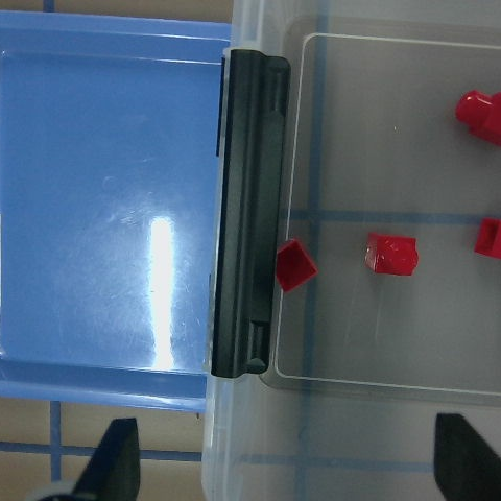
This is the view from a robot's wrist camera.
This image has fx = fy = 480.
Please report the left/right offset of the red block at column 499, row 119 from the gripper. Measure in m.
About 0.186 m right.
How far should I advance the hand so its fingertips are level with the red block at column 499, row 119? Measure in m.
Looks like 0.241 m.
